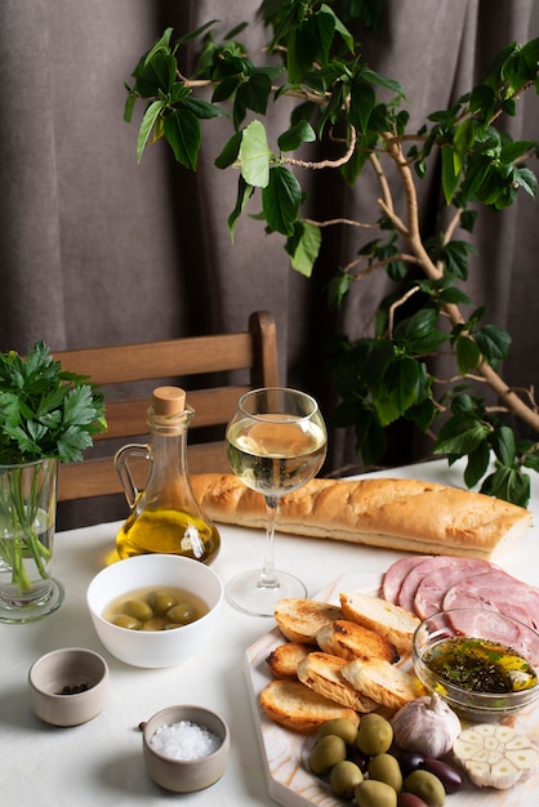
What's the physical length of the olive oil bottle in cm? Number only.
15

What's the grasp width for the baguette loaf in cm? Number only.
6

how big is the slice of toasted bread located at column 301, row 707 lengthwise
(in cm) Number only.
8

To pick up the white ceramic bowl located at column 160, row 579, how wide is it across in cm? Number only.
12

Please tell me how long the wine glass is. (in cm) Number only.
21

